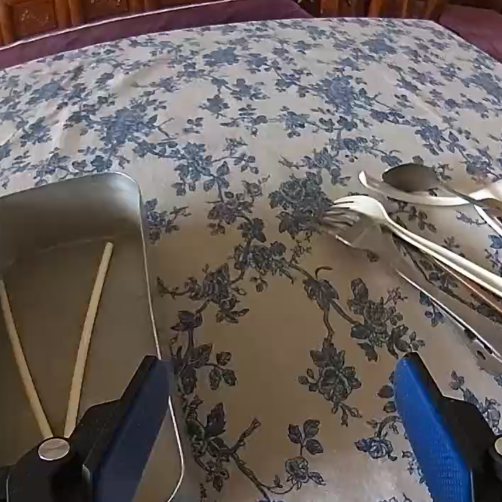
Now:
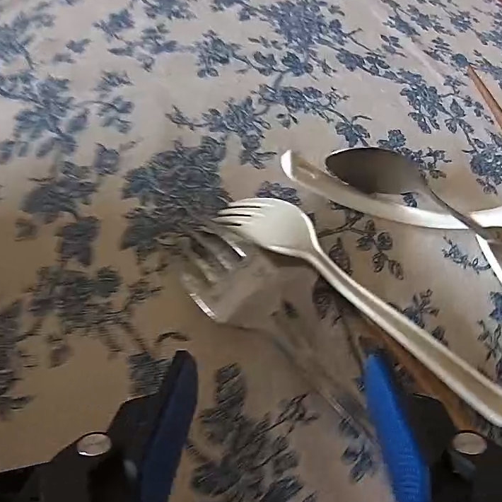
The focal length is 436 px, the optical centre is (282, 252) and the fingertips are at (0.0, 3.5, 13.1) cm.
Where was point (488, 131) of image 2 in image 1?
[475, 148]
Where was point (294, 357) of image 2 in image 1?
[391, 268]
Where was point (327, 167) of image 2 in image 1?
[383, 179]
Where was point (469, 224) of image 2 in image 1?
[469, 200]
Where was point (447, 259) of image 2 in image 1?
[459, 220]
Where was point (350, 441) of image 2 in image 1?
[426, 307]
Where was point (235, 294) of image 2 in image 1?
[358, 234]
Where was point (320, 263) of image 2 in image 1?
[392, 226]
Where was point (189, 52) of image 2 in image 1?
[277, 122]
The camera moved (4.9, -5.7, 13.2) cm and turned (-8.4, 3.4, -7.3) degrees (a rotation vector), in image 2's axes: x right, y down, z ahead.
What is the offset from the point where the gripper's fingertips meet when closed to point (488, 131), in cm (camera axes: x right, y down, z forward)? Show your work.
Same point in image 1: (475, 148)
Lens distortion: too large to triangulate
Depth ≈ 25.5 cm
Right of the camera ≈ 13.5 cm
Down from the camera ≈ -7.9 cm
Offset = (right, down, depth) - fingertips = (13.5, -7.9, 25.5) - (0.0, 3.5, 13.1) = (13.5, -11.4, 12.4) cm
Between the fingers? no
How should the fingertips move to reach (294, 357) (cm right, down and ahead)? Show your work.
Same point in image 1: (391, 268)
Lens distortion: small
Without the rotation = (391, 268) rotated by (8.4, -3.4, 7.3) degrees = (365, 216)
Parallax in y = 216 - 357 = -141 px
Pixels from centre = 216 - 252 = -36 px
Depth = (focal length · move down - pixels from centre · move ahead) / parallax = (436 · (-5.7) - (-36) · 13.2) / (-141) = (-2485.2 - (-475.2)) / (-141) = -2010 / (-141) = 14.3 cm
Right of the camera = (x - centre x) · depth / focal length = (294 - 282) · 14.3 / 436 = 0.4 cm
Down from the camera = (y - centre y) · depth / focal length = (357 - 252) · 14.3 / 436 = 3.4 cm
Offset = (right, down, depth) - fingertips = (0.4, 3.4, 14.3) - (0.0, 3.5, 13.1) = (0.4, -0.1, 1.2) cm
Between the fingers? maybe
